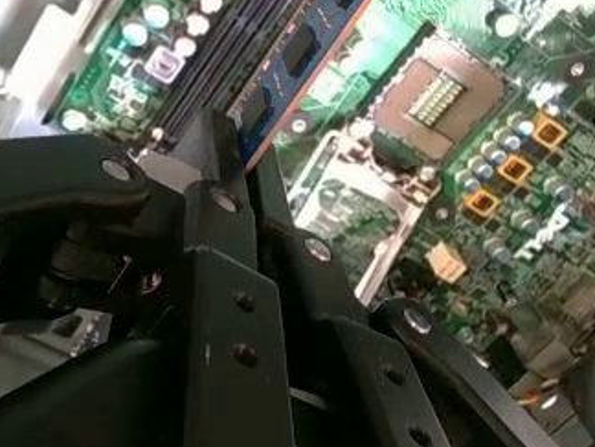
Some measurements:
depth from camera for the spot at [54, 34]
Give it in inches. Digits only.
9.7
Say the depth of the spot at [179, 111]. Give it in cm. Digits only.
26.0
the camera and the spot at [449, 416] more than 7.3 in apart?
no
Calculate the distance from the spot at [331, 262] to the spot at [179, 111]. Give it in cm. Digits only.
14.9
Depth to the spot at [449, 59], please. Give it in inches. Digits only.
10.7
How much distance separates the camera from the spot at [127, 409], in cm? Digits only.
7.6
